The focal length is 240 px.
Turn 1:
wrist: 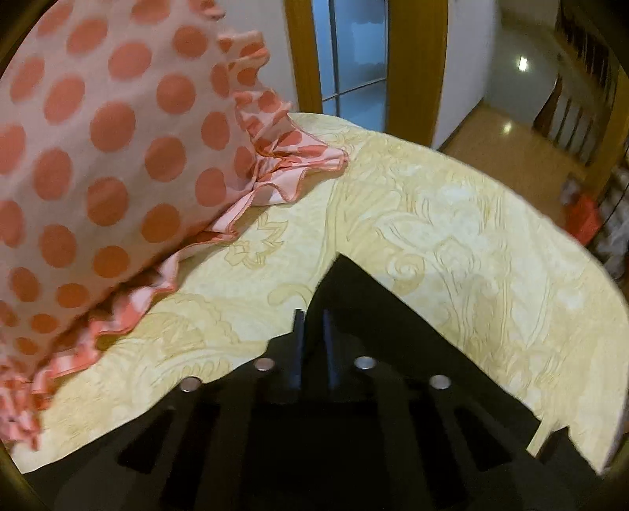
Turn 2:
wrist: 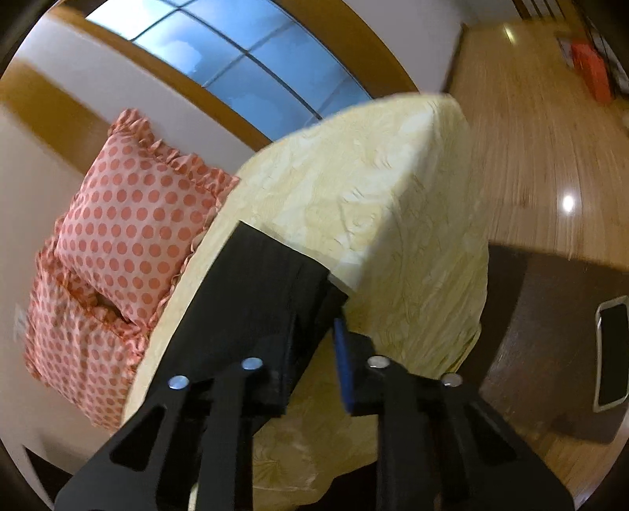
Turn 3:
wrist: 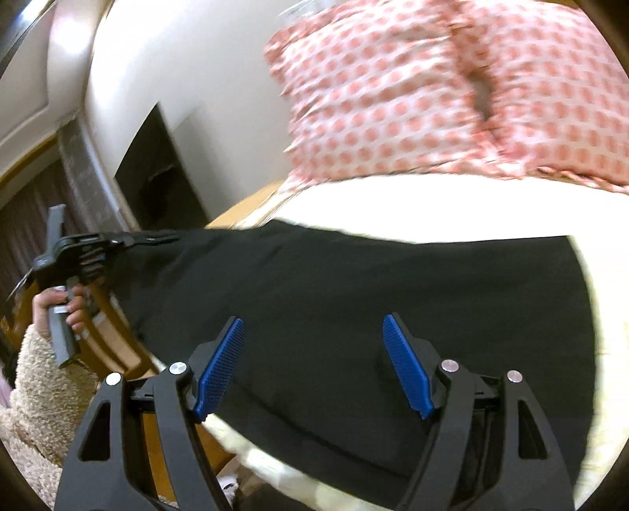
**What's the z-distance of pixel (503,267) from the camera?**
Estimated at 15.7 cm.

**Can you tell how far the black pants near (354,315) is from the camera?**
The camera is 18.2 cm from the black pants near (354,315).

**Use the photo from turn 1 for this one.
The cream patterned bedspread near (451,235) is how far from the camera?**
The cream patterned bedspread near (451,235) sits about 14.9 cm away.

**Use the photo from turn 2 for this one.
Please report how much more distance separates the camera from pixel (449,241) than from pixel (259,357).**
10.2 cm, approximately.

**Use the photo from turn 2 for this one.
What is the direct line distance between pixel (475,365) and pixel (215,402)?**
They're about 37.9 cm apart.

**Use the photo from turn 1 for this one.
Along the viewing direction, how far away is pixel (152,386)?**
Around 9.6 cm.

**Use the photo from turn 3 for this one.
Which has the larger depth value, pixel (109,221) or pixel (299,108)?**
Pixel (109,221) is the more distant one.

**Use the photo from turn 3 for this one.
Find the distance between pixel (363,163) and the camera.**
45.5 cm, roughly.

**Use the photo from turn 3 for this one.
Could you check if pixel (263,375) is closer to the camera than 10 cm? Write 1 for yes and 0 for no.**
0

